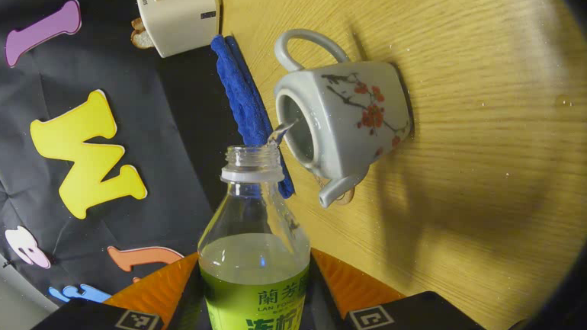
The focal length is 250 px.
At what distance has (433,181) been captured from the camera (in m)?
0.13

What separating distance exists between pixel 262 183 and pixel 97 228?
722 millimetres

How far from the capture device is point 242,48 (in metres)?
0.34

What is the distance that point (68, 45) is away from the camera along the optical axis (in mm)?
367

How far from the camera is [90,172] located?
0.48 meters

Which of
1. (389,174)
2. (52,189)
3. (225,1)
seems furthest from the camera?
(52,189)

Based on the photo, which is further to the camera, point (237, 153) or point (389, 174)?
point (389, 174)

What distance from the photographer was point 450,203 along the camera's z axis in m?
0.12

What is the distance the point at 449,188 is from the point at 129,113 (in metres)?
0.64

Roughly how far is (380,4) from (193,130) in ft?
1.80

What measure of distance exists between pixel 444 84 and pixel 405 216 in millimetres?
109

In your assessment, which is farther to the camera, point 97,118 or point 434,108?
point 97,118

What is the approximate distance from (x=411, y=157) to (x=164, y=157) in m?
0.56

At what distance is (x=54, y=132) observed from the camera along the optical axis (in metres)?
0.42

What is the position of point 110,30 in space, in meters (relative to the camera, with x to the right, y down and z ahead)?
(-0.471, -0.411, 0.415)

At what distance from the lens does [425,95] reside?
0.11 meters

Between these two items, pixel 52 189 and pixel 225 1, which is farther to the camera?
pixel 52 189

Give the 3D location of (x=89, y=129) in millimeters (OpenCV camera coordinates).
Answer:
(-518, -98, 458)

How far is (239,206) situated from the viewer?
102 mm

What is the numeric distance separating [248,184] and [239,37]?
341mm

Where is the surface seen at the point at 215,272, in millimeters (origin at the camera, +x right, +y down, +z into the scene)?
(-32, 54, 94)

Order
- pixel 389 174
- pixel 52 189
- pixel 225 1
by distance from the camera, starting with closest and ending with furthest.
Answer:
pixel 389 174 → pixel 225 1 → pixel 52 189

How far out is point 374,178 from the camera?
0.605 feet
